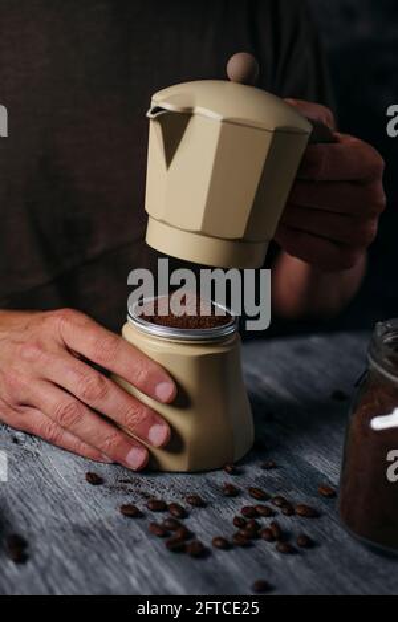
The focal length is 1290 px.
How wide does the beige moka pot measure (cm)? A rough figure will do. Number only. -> 10
